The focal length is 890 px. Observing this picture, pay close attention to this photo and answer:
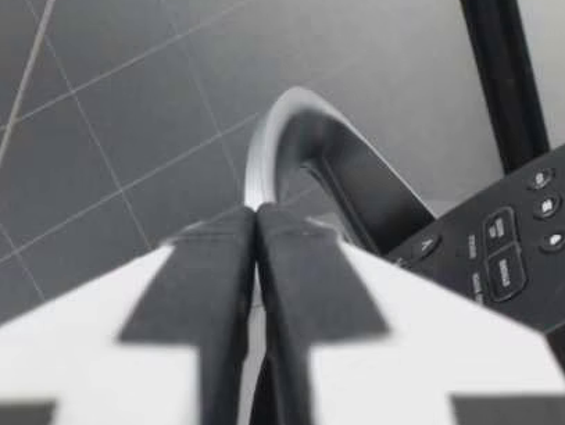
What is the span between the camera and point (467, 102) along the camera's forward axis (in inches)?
17.62

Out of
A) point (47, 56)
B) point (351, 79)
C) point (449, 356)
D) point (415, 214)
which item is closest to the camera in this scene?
point (449, 356)

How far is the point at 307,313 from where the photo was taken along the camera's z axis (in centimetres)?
7.7

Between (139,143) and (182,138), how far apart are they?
0.063 feet

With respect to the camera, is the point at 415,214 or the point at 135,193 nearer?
the point at 415,214

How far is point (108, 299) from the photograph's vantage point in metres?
0.08

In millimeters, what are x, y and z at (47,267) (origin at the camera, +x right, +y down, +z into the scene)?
(-98, 23, 371)

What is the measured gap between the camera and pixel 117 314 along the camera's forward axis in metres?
0.08

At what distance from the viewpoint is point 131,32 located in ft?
1.17

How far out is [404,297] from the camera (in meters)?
0.08

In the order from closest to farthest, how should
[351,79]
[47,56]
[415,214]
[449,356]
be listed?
[449,356]
[415,214]
[47,56]
[351,79]

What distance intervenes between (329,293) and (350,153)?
0.643 ft

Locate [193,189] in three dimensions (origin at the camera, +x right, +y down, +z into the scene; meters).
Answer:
(-0.039, -0.010, 0.391)

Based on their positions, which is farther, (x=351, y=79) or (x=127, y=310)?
(x=351, y=79)

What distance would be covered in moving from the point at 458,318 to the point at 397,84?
0.36m

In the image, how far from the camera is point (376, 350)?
6.8cm

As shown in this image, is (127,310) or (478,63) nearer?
(127,310)

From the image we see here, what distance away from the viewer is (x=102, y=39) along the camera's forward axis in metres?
0.35

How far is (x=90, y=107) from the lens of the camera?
1.178 feet

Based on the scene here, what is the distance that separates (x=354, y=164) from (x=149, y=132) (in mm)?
126

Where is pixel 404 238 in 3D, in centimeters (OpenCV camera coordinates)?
(4.0, 0.8, 28.9)

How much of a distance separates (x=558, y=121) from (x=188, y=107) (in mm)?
205
